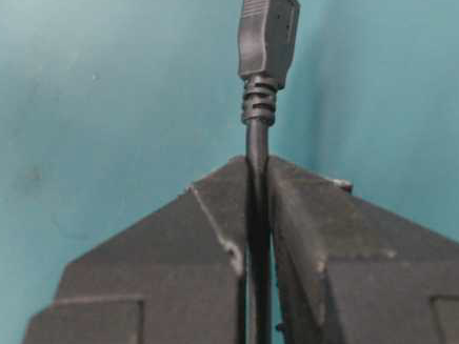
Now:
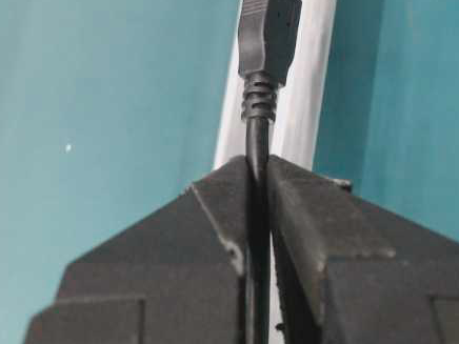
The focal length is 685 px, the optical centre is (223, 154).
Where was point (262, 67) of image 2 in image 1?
moved
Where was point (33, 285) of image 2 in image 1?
out of view
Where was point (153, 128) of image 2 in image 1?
out of view
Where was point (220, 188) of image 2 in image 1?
on the gripper
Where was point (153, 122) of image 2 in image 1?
out of view
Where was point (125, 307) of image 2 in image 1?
on the gripper
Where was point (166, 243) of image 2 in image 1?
on the gripper
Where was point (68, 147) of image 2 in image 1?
out of view
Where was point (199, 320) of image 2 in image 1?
on the gripper
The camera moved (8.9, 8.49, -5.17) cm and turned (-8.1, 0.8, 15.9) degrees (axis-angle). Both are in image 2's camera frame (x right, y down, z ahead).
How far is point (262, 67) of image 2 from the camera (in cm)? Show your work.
Same point in image 1: it moved, so can't triangulate
Estimated depth ≈ 15.8 cm
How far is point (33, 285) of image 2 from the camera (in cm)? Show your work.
Same point in image 1: out of view, so can't triangulate
Estimated depth ≈ 22.2 cm
